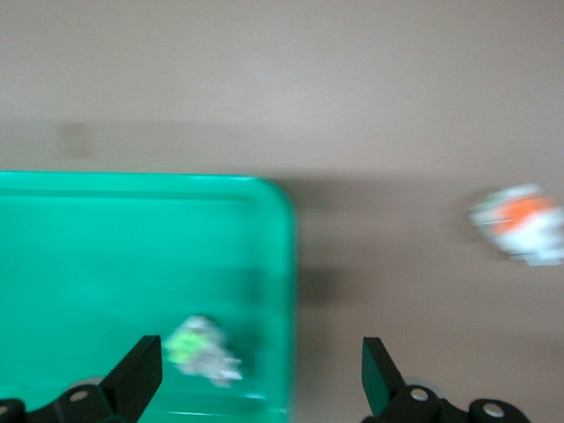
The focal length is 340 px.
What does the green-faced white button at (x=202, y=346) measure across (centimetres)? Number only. 4.7
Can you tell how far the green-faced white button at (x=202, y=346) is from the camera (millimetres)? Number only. 312
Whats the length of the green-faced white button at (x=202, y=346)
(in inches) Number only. 3.0
